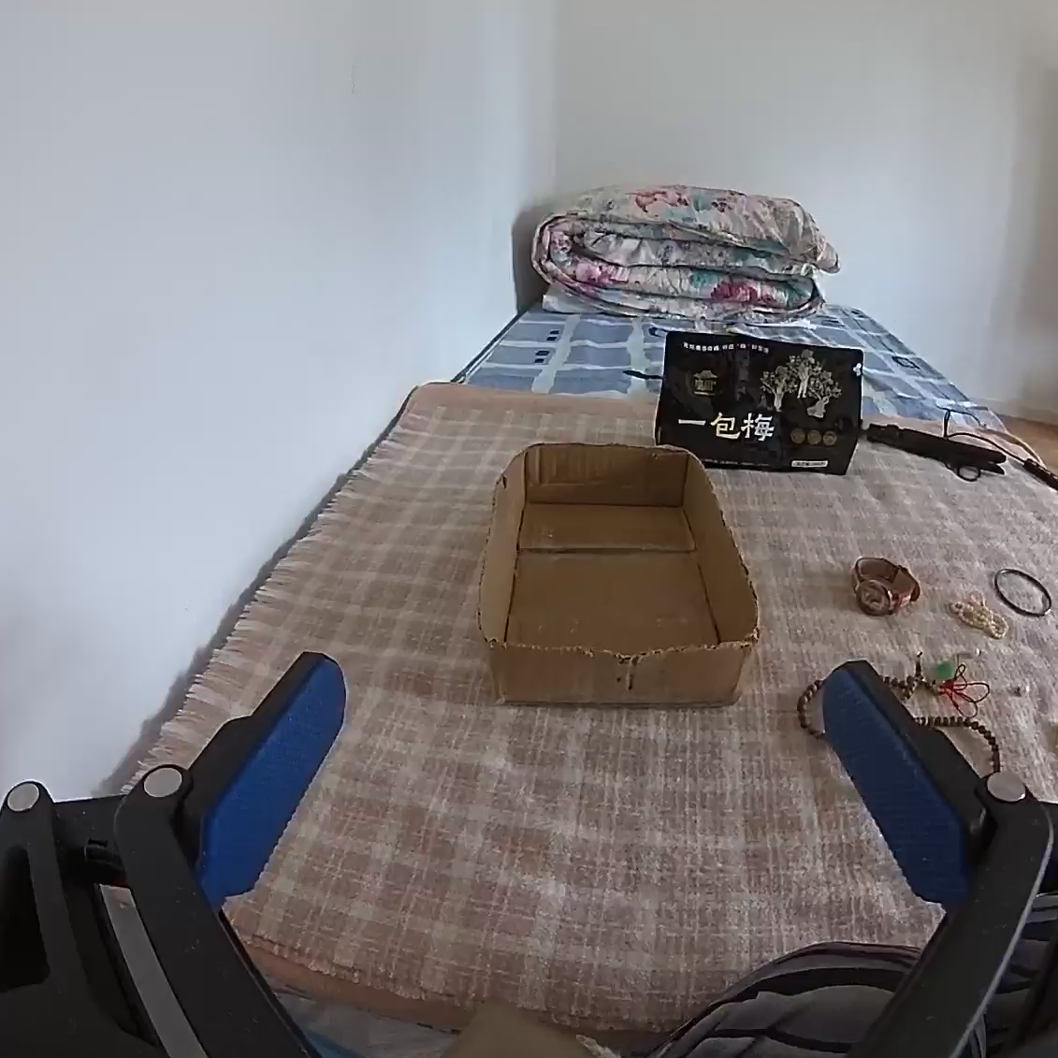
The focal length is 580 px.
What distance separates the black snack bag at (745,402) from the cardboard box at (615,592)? Estimated: 29.1cm.
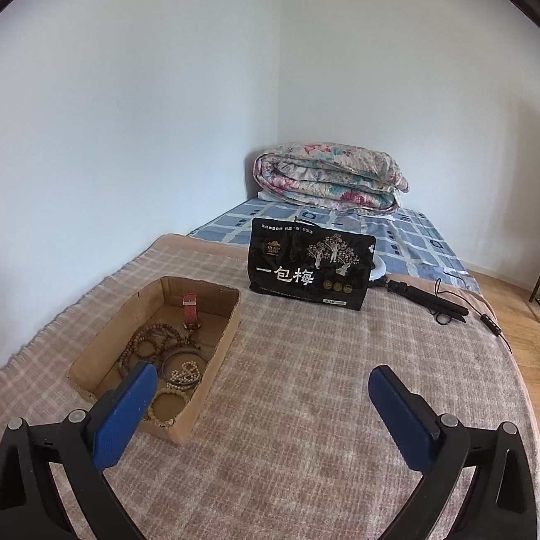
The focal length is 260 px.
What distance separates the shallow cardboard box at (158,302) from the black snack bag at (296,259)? Estimated: 27.2cm.
